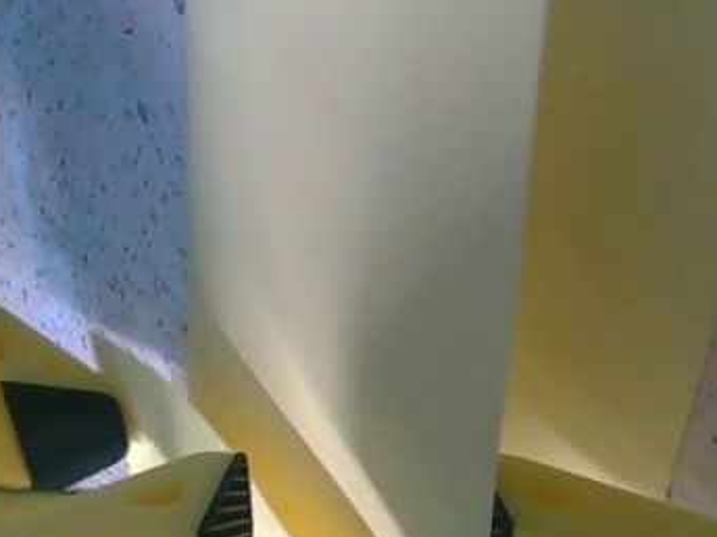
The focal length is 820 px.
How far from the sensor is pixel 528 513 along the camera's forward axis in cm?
7.5

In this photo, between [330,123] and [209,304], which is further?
[209,304]

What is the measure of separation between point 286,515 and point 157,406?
0.146ft

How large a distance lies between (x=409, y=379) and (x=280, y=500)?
5.7 centimetres

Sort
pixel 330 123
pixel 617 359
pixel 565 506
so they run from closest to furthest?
pixel 565 506 → pixel 617 359 → pixel 330 123

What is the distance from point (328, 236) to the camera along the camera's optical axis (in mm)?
126

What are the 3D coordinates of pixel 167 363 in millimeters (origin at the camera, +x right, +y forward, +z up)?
(-41, 179, -20)

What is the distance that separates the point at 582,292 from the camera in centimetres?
9.8

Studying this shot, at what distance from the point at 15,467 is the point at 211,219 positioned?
6.1 cm

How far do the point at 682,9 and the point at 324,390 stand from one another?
83 millimetres

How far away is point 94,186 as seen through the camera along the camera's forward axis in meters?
0.182

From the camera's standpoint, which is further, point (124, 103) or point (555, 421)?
point (124, 103)

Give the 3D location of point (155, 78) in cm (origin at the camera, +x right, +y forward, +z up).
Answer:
(-3.9, 15.2, 3.6)

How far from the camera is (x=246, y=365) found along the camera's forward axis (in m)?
0.154

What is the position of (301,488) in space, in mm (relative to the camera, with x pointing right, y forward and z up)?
(-11, 153, -40)

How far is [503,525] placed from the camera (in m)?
0.073

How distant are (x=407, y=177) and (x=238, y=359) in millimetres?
63

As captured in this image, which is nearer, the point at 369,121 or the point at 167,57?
the point at 369,121

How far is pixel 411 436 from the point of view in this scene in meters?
0.120

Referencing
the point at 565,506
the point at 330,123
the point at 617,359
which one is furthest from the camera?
the point at 330,123

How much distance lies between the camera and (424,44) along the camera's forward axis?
99mm

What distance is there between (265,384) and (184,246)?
0.032 meters

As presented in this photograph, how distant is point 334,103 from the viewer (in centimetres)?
11.5
